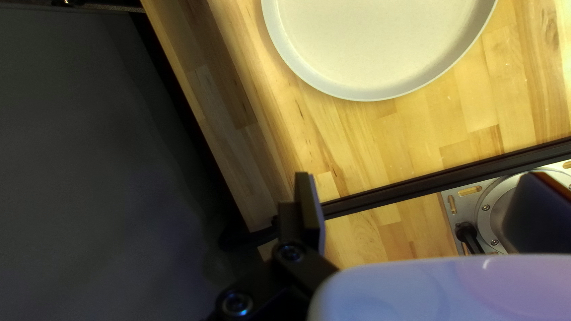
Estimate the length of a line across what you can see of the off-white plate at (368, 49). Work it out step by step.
Actual size ~ 21.4 cm
Edges: (277, 50), (466, 50)
Apparent size = 466 - 277 = 189 px
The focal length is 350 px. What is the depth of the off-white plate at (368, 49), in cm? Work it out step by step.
Depth = focal length * actual size / apparent size = 350 * 21.4 / 189 = 39.6 cm
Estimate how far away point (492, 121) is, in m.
0.423
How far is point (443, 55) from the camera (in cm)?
40.4
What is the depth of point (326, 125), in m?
0.466
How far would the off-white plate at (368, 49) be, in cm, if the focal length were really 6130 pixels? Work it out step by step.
Depth = focal length * actual size / apparent size = 6130 * 21.4 / 189 = 694.1 cm
